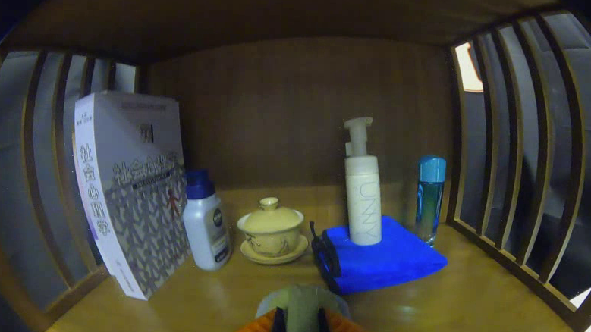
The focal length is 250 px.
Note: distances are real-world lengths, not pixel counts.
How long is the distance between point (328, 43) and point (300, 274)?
0.382m

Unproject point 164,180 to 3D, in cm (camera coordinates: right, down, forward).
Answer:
(-16.7, 1.4, 28.6)

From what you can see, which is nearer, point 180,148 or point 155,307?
point 155,307

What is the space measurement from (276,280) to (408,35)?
44.3 cm

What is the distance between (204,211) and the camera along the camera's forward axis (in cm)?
26.1

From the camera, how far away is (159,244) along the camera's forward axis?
25.1cm

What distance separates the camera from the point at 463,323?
0.444 feet

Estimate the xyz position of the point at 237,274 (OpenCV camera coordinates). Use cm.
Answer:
(-7.1, 14.5, 26.1)

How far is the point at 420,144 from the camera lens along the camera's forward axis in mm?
362

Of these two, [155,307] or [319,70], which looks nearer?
[155,307]

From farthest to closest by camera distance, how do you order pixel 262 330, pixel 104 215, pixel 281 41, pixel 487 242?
1. pixel 281 41
2. pixel 487 242
3. pixel 104 215
4. pixel 262 330

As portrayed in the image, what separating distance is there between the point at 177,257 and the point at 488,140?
1.484 feet

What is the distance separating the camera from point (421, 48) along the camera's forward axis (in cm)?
33.5

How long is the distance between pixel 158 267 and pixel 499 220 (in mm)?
430

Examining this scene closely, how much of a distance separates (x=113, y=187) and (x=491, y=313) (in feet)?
1.271

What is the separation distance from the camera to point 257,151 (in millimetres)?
381

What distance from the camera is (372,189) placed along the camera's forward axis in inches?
11.33

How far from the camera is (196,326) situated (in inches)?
6.59

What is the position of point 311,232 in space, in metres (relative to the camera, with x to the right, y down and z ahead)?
(0.022, 0.102, 0.324)

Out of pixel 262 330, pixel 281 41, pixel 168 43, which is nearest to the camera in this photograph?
pixel 262 330

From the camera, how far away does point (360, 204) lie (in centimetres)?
29.1

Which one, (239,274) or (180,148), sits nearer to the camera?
(239,274)

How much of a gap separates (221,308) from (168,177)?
198 millimetres
